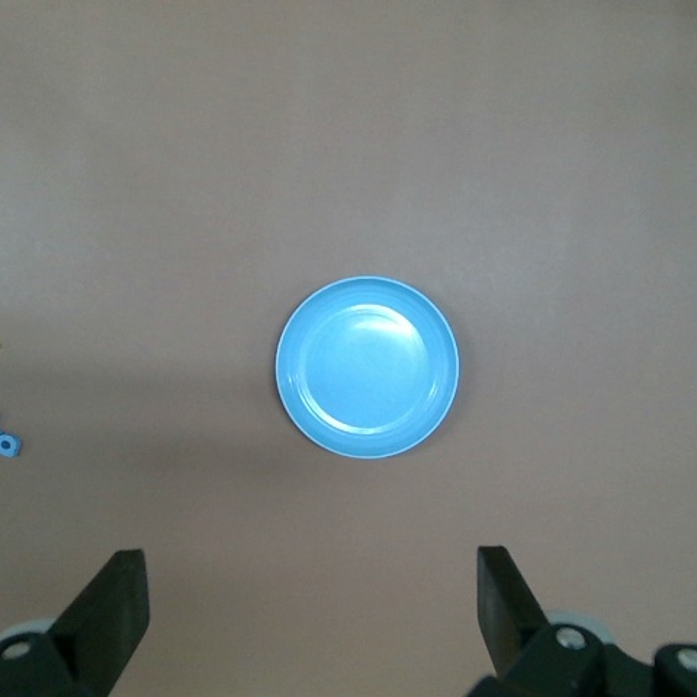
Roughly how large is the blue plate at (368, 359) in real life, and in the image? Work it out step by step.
Physical span ~ 19.5 cm
Edge pixels: (276, 368), (458, 368)
Span in pixels = 458 - 276 = 182 px
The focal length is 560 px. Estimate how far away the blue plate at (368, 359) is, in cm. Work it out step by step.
Distance from the camera = focal length * physical span / span in pixels = 560 * 19.5 / 182 = 60.0 cm
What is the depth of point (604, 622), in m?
0.642
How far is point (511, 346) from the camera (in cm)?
62.0
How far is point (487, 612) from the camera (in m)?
0.142
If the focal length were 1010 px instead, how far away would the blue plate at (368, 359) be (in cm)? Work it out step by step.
Distance from the camera = focal length * physical span / span in pixels = 1010 * 19.5 / 182 = 108.2 cm
